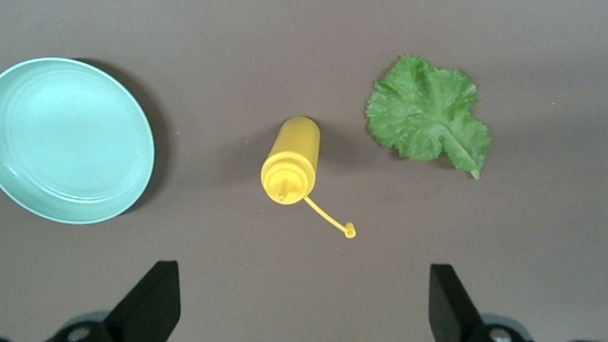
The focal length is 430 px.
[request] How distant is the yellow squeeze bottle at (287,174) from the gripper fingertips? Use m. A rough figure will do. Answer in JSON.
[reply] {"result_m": 0.20}
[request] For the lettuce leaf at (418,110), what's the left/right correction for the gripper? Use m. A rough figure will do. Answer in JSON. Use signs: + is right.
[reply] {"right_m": 0.11}
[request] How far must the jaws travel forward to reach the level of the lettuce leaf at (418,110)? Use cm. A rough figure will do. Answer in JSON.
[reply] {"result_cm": 33}
